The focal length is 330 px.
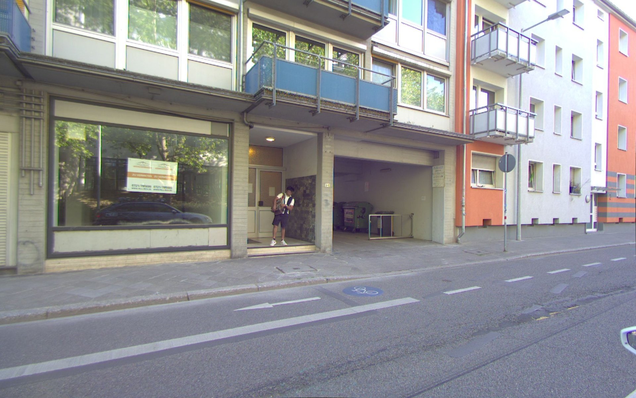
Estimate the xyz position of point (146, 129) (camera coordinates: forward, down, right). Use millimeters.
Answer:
(7405, -1558, -3942)

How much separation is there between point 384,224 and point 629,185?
18.2 meters

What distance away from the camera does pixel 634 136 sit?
69.5ft

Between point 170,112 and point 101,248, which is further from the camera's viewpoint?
point 170,112

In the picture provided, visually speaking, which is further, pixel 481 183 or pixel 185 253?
pixel 481 183

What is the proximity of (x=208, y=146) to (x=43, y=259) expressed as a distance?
4.82 metres

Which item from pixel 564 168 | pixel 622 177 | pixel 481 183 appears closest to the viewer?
pixel 481 183

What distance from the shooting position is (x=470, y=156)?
43.3ft

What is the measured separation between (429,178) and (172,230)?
9.44m

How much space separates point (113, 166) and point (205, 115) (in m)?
12.1

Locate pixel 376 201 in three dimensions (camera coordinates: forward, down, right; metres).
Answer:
(15.50, -0.01, 2.67)

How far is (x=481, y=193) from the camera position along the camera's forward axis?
1300 centimetres

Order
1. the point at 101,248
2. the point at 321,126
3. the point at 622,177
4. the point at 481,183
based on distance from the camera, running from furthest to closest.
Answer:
the point at 622,177
the point at 481,183
the point at 321,126
the point at 101,248

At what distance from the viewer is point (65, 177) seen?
10.6 m

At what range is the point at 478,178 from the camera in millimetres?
13713

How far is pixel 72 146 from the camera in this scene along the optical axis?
10.7 m

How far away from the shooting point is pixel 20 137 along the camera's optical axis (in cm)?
614

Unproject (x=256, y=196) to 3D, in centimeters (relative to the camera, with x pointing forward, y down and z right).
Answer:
(1103, -15, -217)

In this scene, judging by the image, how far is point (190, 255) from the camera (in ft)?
25.4

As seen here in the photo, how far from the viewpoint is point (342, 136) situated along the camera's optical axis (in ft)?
33.9

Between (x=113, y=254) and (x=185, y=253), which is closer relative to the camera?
(x=113, y=254)

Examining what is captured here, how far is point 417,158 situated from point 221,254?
790 cm

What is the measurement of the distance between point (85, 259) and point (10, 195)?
5.60 feet
